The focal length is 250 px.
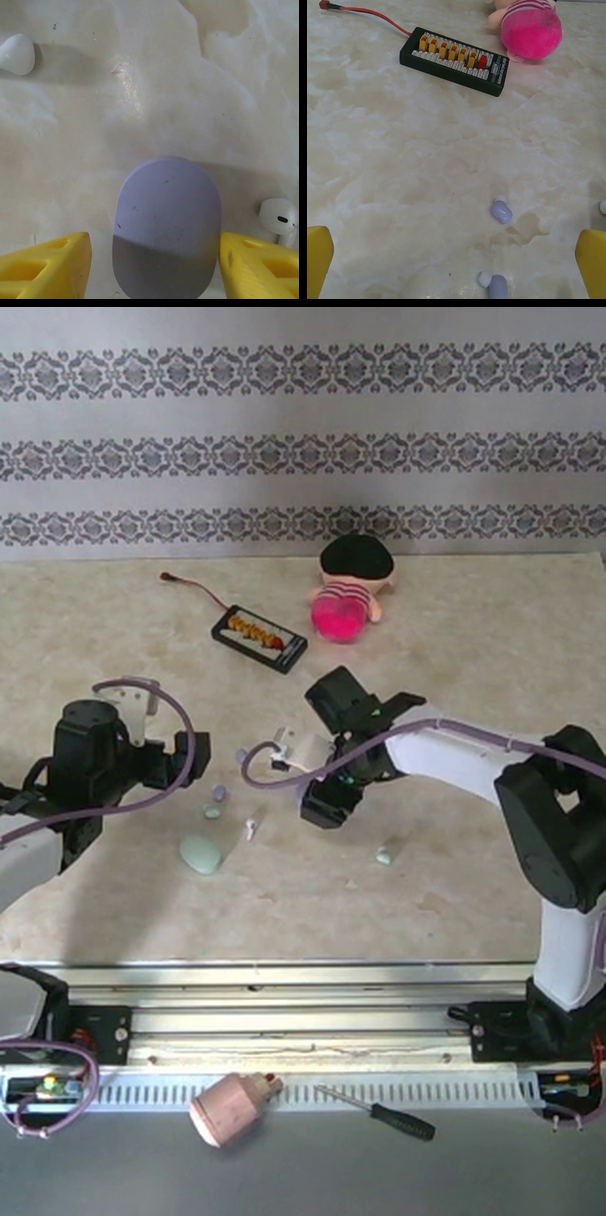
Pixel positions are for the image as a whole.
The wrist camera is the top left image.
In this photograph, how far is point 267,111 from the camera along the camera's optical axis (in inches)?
4.33

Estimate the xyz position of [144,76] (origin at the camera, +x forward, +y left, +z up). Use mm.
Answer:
(110, 2, 33)

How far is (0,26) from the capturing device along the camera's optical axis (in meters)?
0.110

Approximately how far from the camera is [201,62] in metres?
0.109

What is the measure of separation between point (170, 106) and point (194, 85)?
0.014 metres

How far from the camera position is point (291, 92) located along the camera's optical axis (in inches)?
4.30

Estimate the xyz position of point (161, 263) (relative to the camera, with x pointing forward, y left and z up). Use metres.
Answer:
(0.075, -0.004, -0.035)

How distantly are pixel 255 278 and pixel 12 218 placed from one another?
0.107 metres

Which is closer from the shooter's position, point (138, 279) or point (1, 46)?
point (138, 279)

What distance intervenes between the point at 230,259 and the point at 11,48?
0.115 meters

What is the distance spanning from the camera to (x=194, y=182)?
0.249 ft

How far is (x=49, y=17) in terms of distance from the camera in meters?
0.109

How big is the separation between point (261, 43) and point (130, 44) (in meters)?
0.058

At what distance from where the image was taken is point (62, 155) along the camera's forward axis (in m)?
0.114

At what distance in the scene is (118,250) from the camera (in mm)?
76

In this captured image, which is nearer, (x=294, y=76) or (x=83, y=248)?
(x=83, y=248)
